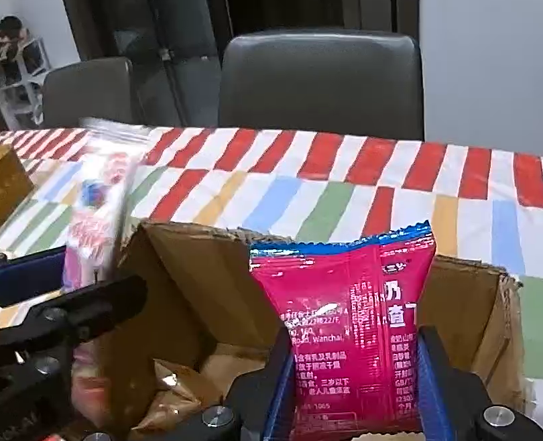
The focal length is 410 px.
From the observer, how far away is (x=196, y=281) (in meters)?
0.29

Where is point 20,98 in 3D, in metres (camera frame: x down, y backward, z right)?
(-0.641, -1.881, -1.397)

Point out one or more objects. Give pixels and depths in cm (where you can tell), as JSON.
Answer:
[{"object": "striped tablecloth", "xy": [485, 195], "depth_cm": 43.8}, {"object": "pink snack packet", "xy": [351, 302], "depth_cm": 11.0}, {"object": "white packet", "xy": [103, 208]}]

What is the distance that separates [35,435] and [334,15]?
11.367ft

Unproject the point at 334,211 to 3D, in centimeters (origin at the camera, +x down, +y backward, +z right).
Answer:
(-1.0, -47.0, 7.1)

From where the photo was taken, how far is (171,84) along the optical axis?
1838 mm

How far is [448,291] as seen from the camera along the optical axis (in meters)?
0.21

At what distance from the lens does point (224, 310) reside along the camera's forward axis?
30.7cm

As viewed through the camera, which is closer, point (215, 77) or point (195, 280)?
point (195, 280)

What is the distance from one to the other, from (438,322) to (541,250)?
0.22 meters

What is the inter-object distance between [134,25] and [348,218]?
1.69 meters

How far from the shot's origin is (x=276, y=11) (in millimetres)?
3225

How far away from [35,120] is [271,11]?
7.292ft

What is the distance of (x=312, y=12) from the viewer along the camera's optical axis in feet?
10.17

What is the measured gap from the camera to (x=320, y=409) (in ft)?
0.36

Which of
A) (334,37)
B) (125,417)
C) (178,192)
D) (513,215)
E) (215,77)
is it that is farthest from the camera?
(215,77)

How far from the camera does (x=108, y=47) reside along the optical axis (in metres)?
1.83

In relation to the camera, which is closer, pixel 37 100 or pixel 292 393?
pixel 292 393
